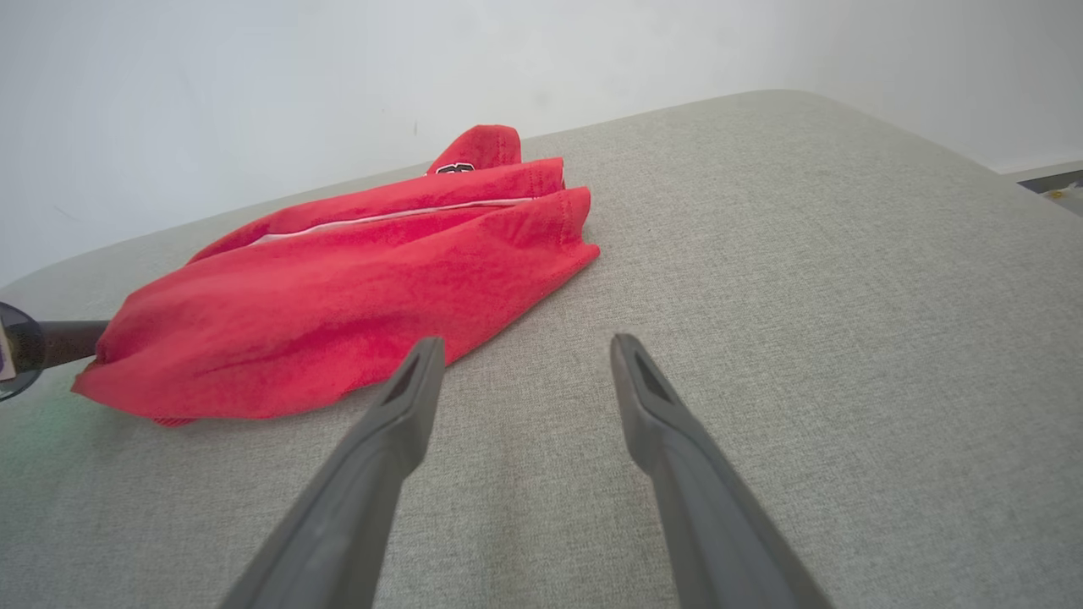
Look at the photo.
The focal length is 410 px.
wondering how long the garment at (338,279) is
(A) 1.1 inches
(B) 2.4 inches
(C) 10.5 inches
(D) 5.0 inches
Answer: (C)
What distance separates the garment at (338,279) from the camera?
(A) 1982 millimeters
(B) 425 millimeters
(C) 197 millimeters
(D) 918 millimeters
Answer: (C)
